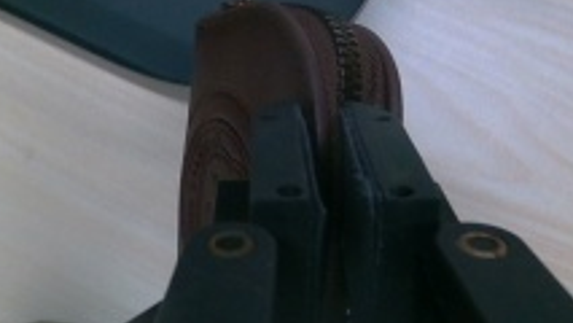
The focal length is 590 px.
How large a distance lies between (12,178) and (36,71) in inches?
1.99

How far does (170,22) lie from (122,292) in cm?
12.3

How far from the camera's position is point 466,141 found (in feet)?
0.83

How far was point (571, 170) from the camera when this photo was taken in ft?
0.83

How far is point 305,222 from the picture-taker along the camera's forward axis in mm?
80

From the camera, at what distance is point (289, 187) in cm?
8.3

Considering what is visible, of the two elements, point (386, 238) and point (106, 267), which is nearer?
point (386, 238)

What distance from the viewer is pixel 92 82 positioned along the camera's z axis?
0.850 feet

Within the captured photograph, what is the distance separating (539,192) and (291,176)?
0.656 feet

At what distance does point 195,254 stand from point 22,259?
0.751 ft

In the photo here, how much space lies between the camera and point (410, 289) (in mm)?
82

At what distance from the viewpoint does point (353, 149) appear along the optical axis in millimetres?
95

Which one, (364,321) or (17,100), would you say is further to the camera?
(17,100)

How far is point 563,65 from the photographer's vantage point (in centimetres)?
24.8

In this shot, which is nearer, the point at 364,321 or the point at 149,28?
the point at 364,321

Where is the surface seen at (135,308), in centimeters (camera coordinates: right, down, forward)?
(-6.8, 6.6, 26.7)

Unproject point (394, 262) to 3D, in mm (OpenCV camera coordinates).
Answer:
(14, 14, 81)

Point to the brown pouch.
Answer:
[251, 82]
